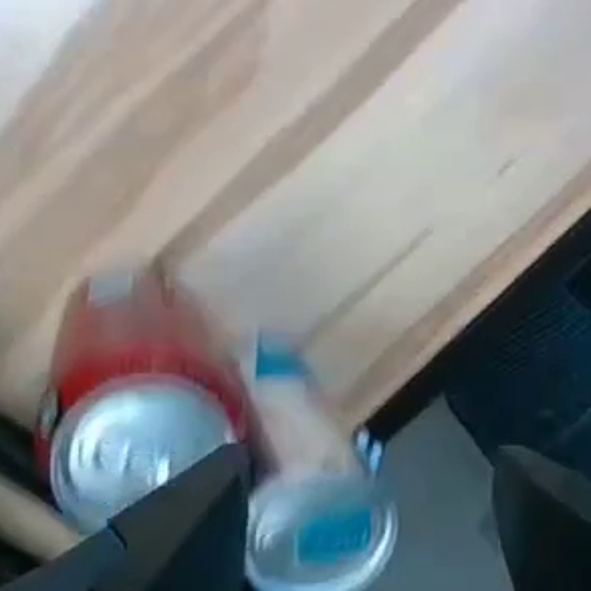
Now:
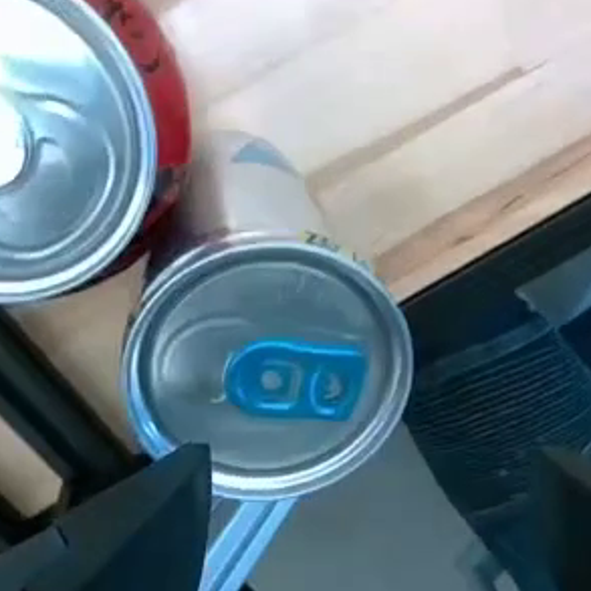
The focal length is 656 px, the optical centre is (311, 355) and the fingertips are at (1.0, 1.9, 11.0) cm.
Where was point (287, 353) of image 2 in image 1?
[326, 525]
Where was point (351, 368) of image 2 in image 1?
[362, 521]
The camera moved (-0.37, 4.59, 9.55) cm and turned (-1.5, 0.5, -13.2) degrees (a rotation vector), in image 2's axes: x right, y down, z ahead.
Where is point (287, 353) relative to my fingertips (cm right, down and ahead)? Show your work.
Same point in image 1: (326, 525)
Lens distortion: small
Corrected for the turn = (326, 525) rotated by (1.5, -0.5, 13.2) degrees = (283, 505)
Disparity in y = 505 - 353 = 152 px
Pixels from centre = 505 - 355 = 150 px
Depth = (focal length × move down - pixels from centre × move ahead) / disparity = (656 × 4.59 - 150 × 9.55) / 152 = (3011.04 - 1432.5) / 152 = 1578.54 / 152 = 10.4 cm
Right of the camera = (x - centre x) × depth / focal length = (287 - 311) × 10.4 / 656 = -0.4 cm
Down from the camera = (y - centre y) × depth / focal length = (353 - 355) × 10.4 / 656 = 0.0 cm
From the fingertips = (right, down, depth) - fingertips = (-0.4, 0.0, 10.4) - (1.0, 1.9, 11.0) = (-1.4, -1.9, -0.6) cm
Between the fingers? no
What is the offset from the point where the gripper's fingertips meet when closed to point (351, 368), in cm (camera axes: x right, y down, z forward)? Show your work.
Same point in image 1: (362, 521)
Lens distortion: small
Corrected for the turn = (362, 521) rotated by (1.5, -0.5, 13.2) degrees = (319, 509)
Disparity in y = 509 - 368 = 141 px
Pixels from centre = 509 - 355 = 154 px
Depth = (focal length × move down - pixels from centre × move ahead) / disparity = (656 × 4.59 - 154 × 9.55) / 141 = (3011.04 - 1470.7) / 141 = 1540.34 / 141 = 10.9 cm
Right of the camera = (x - centre x) × depth / focal length = (351 - 311) × 10.9 / 656 = 0.7 cm
Down from the camera = (y - centre y) × depth / focal length = (368 - 355) × 10.9 / 656 = 0.2 cm
From the fingertips = (right, down, depth) - fingertips = (0.7, 0.2, 10.9) - (1.0, 1.9, 11.0) = (-0.3, -1.7, -0.1) cm
Between the fingers? maybe
